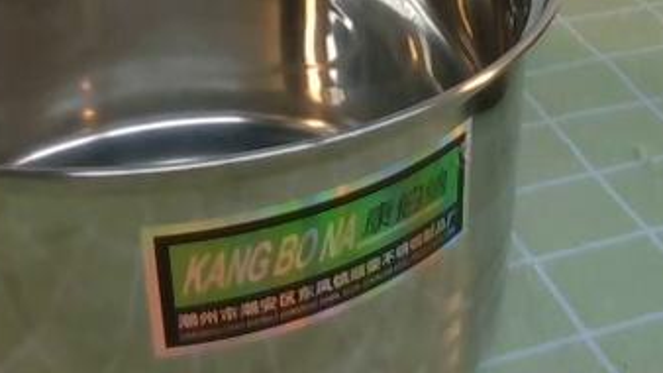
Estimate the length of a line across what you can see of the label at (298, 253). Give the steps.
Real size ≈ 8.7 cm
Endpoints: (149, 302), (464, 199)
Size in the image = √((464 − 149)² + (302 − 199)²) = 331 px
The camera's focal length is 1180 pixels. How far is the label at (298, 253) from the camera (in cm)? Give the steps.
Distance from the camera = focal length × real size ÷ size in the image = 1180 × 8.7 ÷ 331 = 31.0 cm
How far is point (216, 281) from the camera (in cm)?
28.1
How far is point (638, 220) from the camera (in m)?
0.463
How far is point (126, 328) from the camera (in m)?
0.282
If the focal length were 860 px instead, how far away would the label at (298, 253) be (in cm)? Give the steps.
Distance from the camera = focal length × real size ÷ size in the image = 860 × 8.7 ÷ 331 = 22.6 cm
